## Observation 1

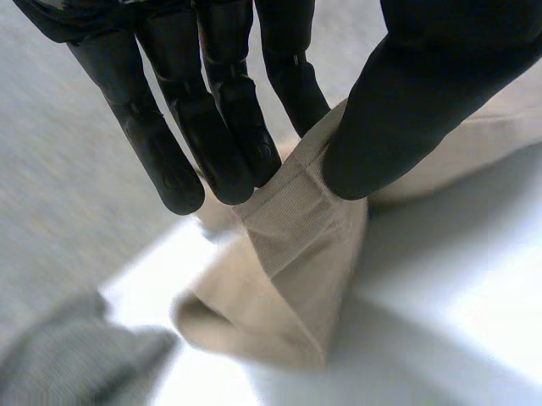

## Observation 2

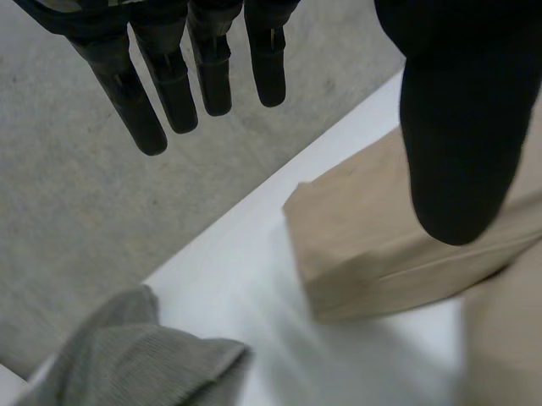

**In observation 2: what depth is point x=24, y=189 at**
20.7in from the camera.

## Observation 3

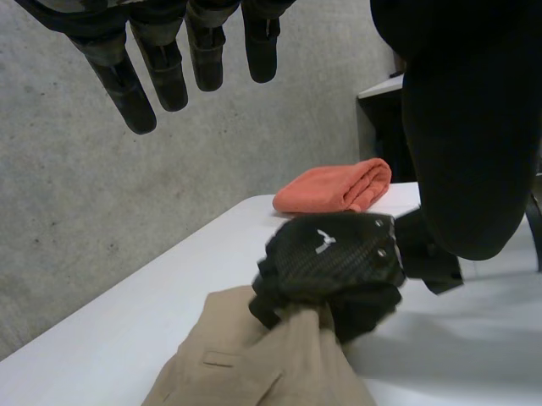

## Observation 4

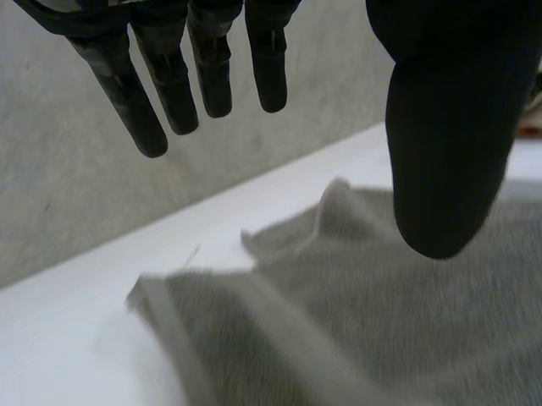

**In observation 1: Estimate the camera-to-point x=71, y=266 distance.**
Approximately 23.0in.

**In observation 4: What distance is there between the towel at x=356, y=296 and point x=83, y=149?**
Looks like 20.6in.

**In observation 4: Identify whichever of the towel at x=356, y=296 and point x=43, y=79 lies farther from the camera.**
Point x=43, y=79 is further away.

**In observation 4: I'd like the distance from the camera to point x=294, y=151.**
The camera is 31.5in from point x=294, y=151.

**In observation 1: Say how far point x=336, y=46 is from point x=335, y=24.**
Straight line: 1.9in.

